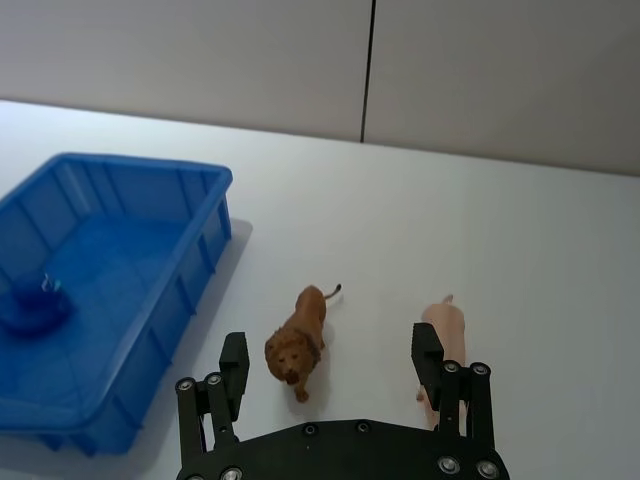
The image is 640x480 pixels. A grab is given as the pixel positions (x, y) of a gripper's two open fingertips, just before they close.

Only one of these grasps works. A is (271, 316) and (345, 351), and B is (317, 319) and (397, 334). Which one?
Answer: A

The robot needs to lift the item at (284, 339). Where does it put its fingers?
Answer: [[270, 328], [339, 351]]

